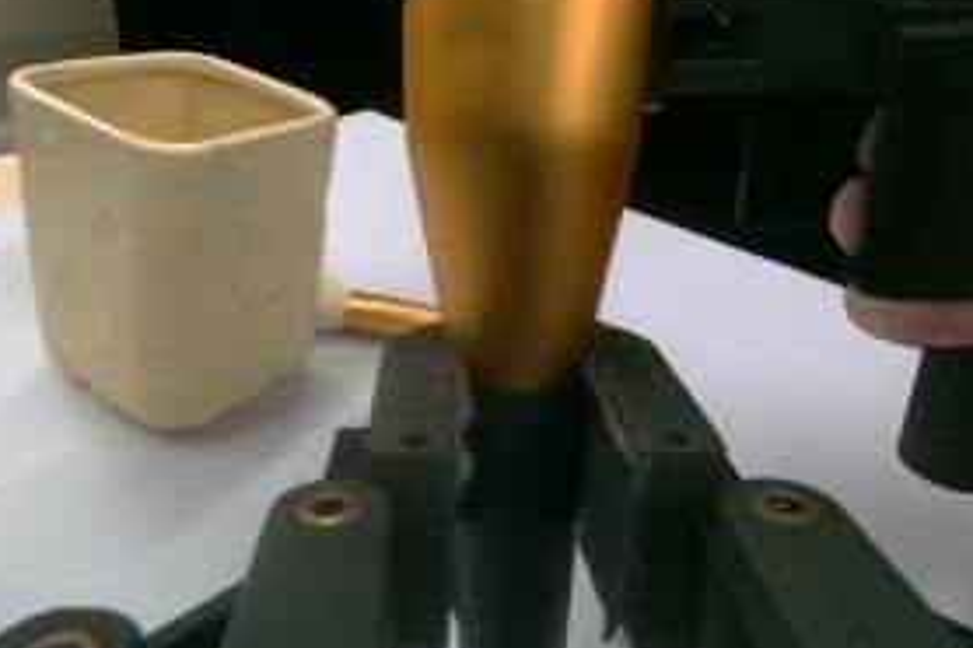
Input: On a mirror-reversed display of this view, which side of the cream square cup would the gold ferrule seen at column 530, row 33 show up on, left or right?
Output: Left
Input: Counting items across the picture from one side, which side, right or left, should you count from for the gold ferrule to be counted after the cream square cup?
Output: Left
Input: In a camera frame with z pointing forward, is the z-offset from the cream square cup to the gold ferrule negative or positive?
Output: Negative
